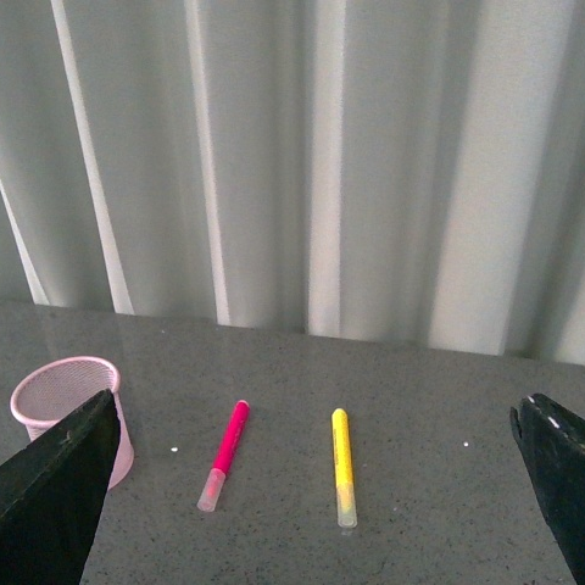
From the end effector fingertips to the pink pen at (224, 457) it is 393 mm.
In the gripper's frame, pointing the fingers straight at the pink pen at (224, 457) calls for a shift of 52 mm left and 298 mm down.
